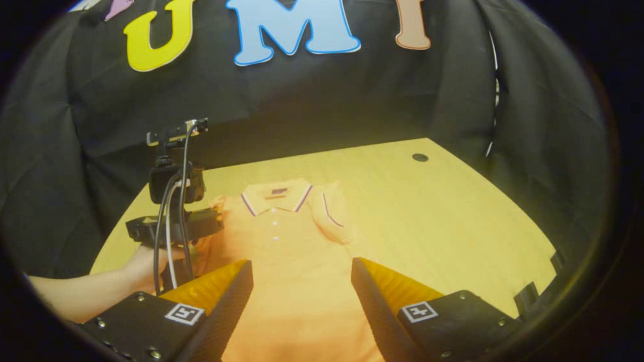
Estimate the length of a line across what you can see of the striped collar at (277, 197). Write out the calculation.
Actual size ~ 15.6 cm
Opposite edges: (244, 202), (308, 193)
Size in pixels = sqrt((308 - 244)**2 + (202 - 193)**2) = 65 px
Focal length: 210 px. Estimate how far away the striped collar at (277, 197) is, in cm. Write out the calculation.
Distance = focal length * actual size / size in pixels = 210 * 15.6 / 65 = 50.4 cm
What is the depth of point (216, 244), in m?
0.368
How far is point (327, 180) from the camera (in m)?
0.537
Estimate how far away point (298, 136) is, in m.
0.632
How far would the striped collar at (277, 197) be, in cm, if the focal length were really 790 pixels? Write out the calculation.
Distance = focal length * actual size / size in pixels = 790 * 15.6 / 65 = 189.6 cm
